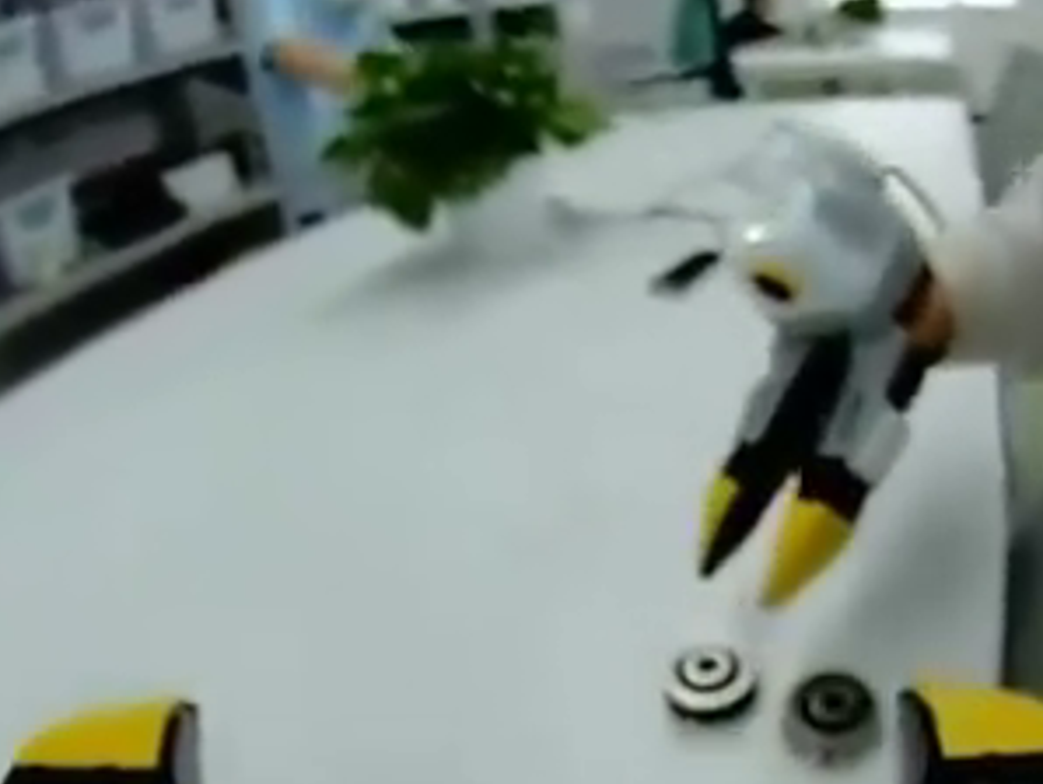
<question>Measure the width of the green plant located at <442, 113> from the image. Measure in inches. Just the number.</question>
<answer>11.0</answer>
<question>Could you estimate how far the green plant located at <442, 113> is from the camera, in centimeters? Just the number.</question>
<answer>83.2</answer>
